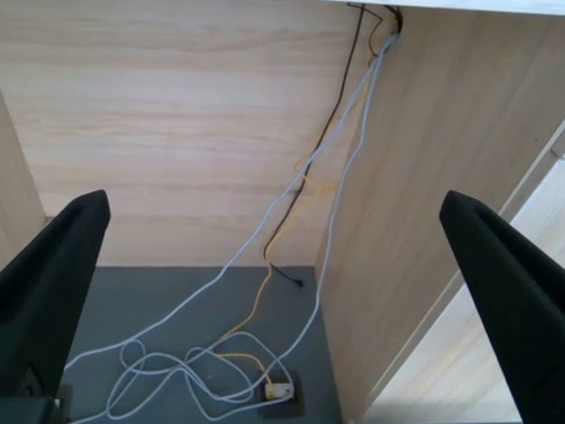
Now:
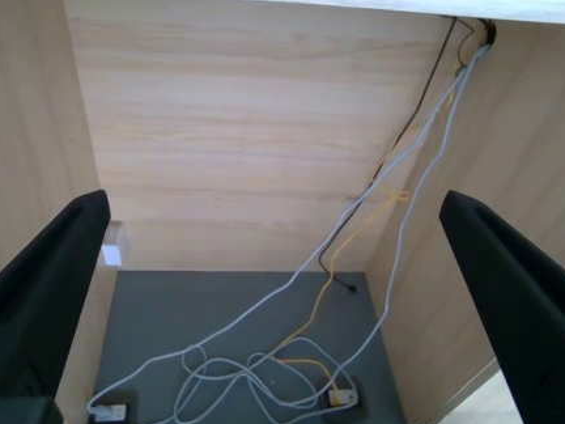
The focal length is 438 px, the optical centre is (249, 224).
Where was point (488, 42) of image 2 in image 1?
[397, 31]
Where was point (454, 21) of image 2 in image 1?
[362, 10]
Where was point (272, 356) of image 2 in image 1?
[211, 350]
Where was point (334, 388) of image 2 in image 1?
[268, 381]
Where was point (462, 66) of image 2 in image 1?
[373, 55]
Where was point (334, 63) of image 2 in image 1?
[248, 55]
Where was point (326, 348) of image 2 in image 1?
[265, 342]
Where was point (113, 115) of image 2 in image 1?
[34, 110]
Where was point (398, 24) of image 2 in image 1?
[307, 14]
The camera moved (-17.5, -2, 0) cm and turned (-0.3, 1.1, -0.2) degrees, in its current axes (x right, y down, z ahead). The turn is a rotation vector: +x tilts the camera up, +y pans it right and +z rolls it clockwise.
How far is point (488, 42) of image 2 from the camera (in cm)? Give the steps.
In image 1: (397, 31)
Lens distortion: small
Without the rotation = (397, 31) rotated by (0.3, -1.1, 0.2) degrees = (389, 30)
Shift in x = 389 − 488 = -99 px
Pixels from centre = 389 − 249 = 140 px
Depth = (focal length × move right − pixels from centre × move ahead) / shift = (438 × (-17.5) − 140 × 0) / (-99) = (-7665 − 0) / (-99) = -7665 / (-99) = 77.4 cm
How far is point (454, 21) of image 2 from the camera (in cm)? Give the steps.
In image 1: (362, 10)
Lens distortion: small
Without the rotation = (362, 10) rotated by (0.3, -1.1, 0.2) degrees = (354, 9)
Shift in x = 354 − 454 = -100 px
Pixels from centre = 354 − 249 = 105 px
Depth = (focal length × move right − pixels from centre × move ahead) / shift = (438 × (-17.5) − 105 × 0) / (-100) = (-7665 − 0) / (-100) = -7665 / (-100) = 76.7 cm
